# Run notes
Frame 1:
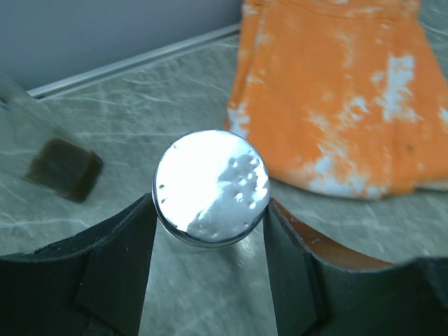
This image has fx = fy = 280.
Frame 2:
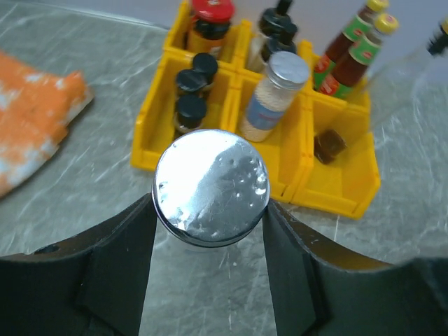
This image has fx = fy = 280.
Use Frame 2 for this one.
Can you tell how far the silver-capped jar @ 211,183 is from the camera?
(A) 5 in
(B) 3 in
A
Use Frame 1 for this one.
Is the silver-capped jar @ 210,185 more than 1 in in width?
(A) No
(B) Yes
B
